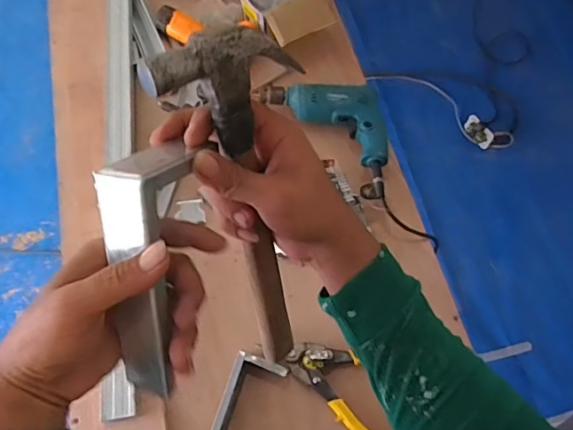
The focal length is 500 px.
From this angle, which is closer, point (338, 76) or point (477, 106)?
point (338, 76)

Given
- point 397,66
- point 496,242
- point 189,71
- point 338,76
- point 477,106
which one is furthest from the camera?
point 397,66

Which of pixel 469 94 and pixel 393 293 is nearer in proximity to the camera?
pixel 393 293

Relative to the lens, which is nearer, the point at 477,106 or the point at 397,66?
the point at 477,106

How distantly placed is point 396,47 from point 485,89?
1.355 ft

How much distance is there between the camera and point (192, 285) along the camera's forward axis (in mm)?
333

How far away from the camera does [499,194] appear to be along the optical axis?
65.20 inches

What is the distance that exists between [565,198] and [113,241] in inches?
68.20

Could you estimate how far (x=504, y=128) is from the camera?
5.782ft

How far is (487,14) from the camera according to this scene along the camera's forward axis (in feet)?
6.401

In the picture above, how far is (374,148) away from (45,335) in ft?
2.166

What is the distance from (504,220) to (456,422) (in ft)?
4.585

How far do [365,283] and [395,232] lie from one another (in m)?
0.481

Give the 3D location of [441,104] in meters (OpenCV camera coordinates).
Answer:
(0.550, -0.392, 1.792)

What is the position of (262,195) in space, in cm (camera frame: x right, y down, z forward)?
(-1.6, -1.3, 33.1)

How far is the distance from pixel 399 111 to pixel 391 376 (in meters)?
1.664

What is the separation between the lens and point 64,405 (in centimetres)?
32.3

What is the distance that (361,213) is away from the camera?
837mm

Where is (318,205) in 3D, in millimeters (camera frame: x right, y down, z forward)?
(23, -6, 352)

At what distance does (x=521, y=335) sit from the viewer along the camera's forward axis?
4.766 ft

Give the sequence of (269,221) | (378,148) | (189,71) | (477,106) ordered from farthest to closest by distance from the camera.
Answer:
(477,106) → (378,148) → (269,221) → (189,71)

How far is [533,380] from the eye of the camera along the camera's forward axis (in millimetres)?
1392

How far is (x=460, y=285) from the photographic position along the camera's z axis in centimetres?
158.0
